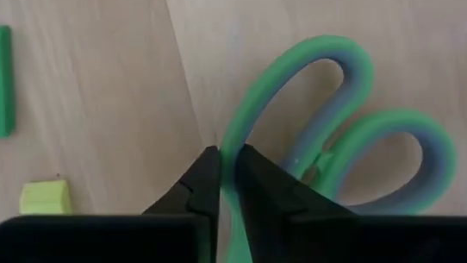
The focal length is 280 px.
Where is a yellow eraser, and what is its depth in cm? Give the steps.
Location: (46, 194)
Edges: (20, 197), (69, 197)
Size in the image = 69 - 20 = 49 px
Real size: about 2.3 cm
Depth = focal length * real size / size in the image = 280 * 2.3 / 49 = 13.1 cm
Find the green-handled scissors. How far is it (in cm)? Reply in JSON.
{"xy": [415, 197], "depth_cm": 10.4}
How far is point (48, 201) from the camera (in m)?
0.124
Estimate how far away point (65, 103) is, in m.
0.124
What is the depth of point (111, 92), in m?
0.122
